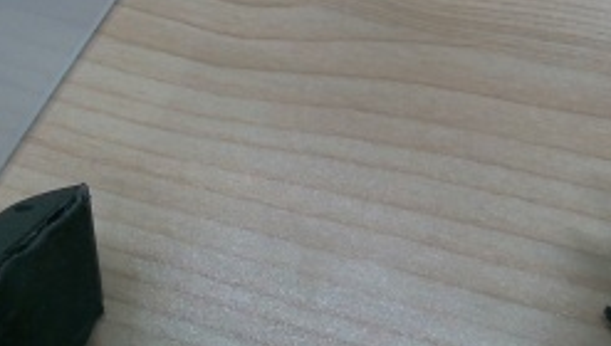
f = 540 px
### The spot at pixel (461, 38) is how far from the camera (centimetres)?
About 12.4 cm from the camera.

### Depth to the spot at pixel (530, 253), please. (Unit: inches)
4.0 in or so.

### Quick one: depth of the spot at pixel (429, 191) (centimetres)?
About 10.7 cm.

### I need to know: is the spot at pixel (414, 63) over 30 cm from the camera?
No

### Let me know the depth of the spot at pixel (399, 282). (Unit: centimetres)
Approximately 9.8 cm.

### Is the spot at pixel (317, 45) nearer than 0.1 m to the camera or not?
No

